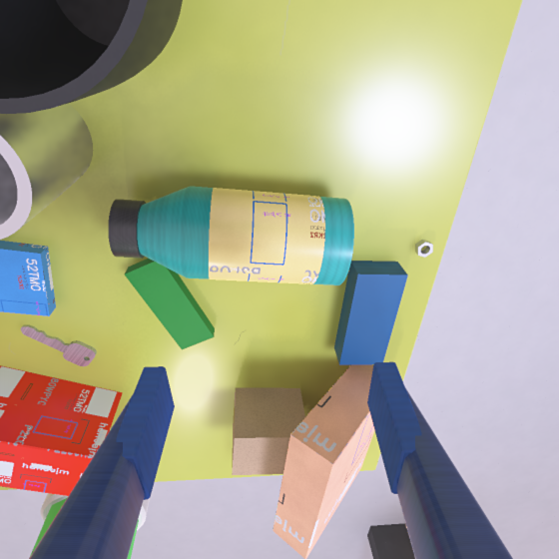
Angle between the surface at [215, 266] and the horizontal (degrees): 16
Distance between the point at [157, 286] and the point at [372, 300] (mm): 137
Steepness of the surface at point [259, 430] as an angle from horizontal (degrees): 90
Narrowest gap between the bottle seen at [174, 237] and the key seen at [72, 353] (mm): 95
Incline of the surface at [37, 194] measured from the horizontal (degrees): 90
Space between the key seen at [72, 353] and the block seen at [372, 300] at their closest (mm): 172
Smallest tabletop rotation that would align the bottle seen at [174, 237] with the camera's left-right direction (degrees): 6
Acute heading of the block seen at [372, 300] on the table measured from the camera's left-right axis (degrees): 86
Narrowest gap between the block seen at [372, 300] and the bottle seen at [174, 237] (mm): 18
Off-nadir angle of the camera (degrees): 32
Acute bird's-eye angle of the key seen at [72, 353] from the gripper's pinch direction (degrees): 41
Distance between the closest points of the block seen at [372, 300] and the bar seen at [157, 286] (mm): 89
